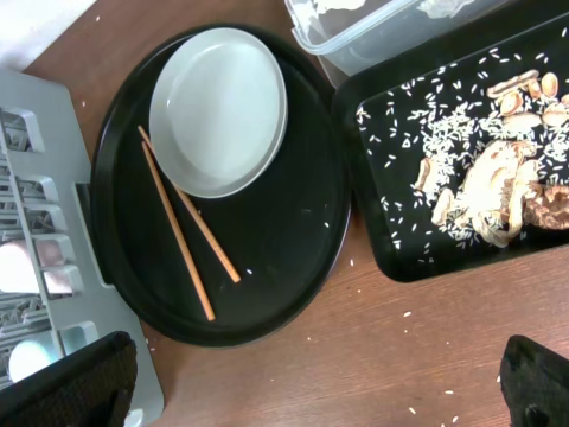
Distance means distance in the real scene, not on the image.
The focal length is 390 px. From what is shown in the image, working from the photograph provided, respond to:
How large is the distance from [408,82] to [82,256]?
427 millimetres

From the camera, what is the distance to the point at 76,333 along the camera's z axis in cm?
45.4

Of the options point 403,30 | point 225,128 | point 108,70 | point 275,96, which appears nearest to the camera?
point 403,30

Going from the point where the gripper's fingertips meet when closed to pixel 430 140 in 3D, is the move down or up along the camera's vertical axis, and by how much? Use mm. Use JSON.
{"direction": "up", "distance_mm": 101}

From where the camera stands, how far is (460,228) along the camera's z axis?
0.325 m

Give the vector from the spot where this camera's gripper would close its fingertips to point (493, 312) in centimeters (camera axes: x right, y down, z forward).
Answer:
(17.2, 5.0, 22.0)

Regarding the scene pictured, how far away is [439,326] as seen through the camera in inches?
13.23

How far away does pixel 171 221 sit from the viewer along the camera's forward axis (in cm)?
47.9

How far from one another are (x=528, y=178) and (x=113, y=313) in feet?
1.565

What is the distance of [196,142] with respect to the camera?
1.536 feet

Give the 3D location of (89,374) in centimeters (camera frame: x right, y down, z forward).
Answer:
(-3.9, 3.2, 8.0)

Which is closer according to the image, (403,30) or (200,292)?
(403,30)

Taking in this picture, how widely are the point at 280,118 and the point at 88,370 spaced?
1.136 ft

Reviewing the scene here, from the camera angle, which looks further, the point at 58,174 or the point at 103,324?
the point at 58,174

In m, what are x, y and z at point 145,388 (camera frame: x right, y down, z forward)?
(-0.168, 0.212, 0.481)

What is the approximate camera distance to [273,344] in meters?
0.418

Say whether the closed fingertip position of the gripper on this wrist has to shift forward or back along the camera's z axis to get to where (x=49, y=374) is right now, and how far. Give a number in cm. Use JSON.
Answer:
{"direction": "back", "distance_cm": 2.1}

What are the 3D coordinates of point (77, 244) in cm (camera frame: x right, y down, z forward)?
(-25.3, 3.9, 49.5)

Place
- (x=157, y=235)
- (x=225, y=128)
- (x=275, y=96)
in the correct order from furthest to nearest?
1. (x=157, y=235)
2. (x=225, y=128)
3. (x=275, y=96)

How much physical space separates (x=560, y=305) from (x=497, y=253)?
6.3 cm

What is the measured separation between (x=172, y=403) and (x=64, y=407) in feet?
1.539

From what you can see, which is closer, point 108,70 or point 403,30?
point 403,30

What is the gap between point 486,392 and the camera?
317 millimetres

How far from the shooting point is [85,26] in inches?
22.75

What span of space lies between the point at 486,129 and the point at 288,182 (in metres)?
0.196

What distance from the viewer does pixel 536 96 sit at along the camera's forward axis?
29.9 centimetres

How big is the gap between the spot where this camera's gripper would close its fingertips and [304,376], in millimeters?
335
